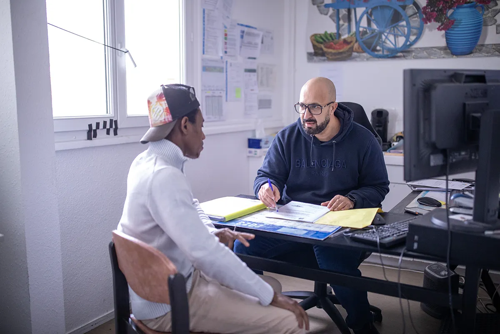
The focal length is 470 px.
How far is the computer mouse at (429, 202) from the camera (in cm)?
185.0
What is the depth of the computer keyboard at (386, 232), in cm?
144.4
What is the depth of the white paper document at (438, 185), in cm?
227.4
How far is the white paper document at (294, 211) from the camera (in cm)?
178.8
